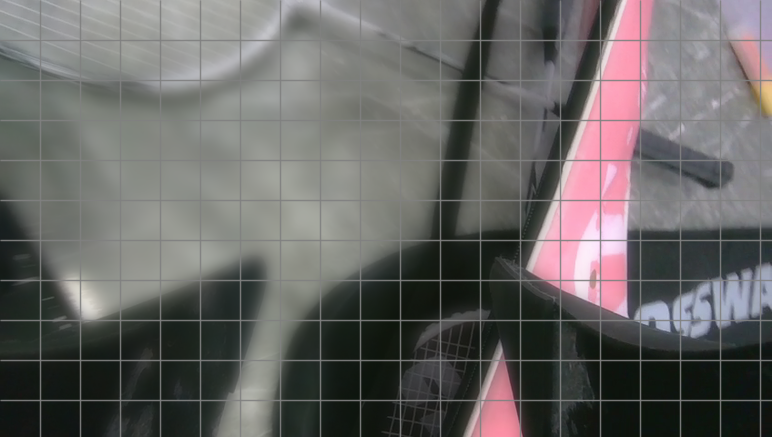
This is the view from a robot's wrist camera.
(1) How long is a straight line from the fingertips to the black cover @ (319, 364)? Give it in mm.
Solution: 115
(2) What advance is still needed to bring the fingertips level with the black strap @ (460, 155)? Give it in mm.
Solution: 159
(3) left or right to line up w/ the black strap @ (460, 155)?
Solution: right
